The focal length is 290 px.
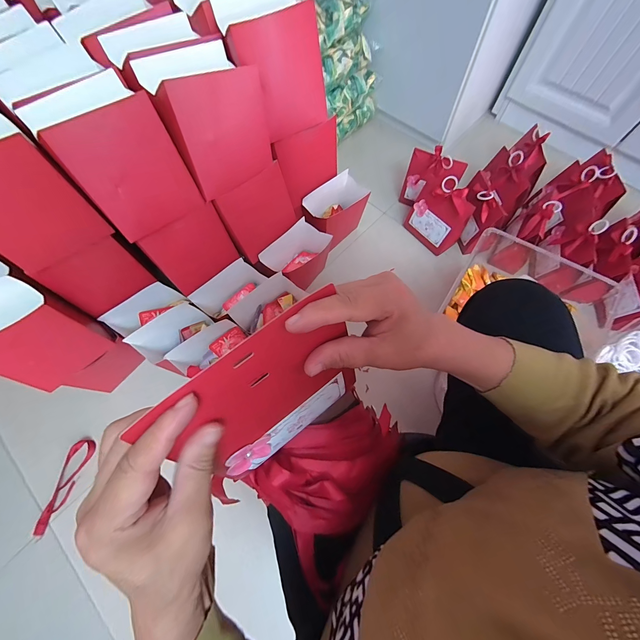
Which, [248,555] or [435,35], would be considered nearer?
[248,555]

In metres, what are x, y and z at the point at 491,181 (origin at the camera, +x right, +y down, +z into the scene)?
(0.500, -0.404, 0.840)

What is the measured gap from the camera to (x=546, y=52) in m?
0.855

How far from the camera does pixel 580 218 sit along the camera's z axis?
0.736 metres

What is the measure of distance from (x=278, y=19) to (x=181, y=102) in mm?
202

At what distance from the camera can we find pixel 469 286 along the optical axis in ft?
2.399

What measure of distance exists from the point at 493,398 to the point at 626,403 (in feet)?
0.310

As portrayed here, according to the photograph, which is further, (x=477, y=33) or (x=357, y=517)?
(x=477, y=33)

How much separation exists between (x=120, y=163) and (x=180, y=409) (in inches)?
18.15

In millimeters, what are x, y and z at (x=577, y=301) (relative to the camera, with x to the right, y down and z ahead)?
(746, -54, 835)

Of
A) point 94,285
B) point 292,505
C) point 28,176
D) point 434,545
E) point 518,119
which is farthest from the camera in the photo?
point 518,119

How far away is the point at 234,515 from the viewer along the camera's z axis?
611 millimetres

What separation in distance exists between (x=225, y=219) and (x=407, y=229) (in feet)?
1.892

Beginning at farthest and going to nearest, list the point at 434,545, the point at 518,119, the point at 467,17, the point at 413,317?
the point at 518,119, the point at 467,17, the point at 434,545, the point at 413,317

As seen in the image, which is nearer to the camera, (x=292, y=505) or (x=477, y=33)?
(x=292, y=505)

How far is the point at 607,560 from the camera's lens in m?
0.163

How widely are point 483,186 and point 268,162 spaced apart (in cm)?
56.1

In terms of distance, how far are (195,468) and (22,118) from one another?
564 mm

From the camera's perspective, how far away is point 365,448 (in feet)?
1.192

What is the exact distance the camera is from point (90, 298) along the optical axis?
1.974 ft

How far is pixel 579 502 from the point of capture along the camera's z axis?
7.79 inches

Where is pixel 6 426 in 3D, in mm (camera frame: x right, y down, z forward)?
(-863, 293, 794)

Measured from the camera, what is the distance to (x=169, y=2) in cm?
47.8
